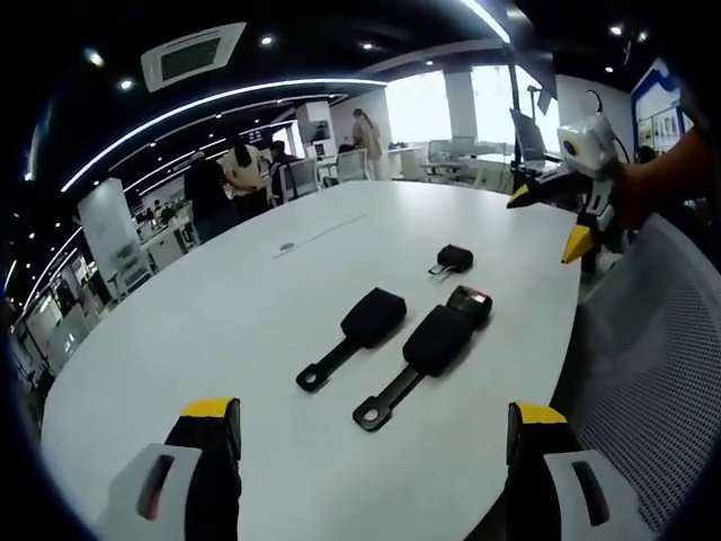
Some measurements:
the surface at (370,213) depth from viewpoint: 0.67 meters
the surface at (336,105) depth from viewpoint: 4.73 meters
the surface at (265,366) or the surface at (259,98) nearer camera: The surface at (265,366)
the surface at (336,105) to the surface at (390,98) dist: 1.69 meters
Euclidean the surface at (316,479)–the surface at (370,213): 0.64 meters
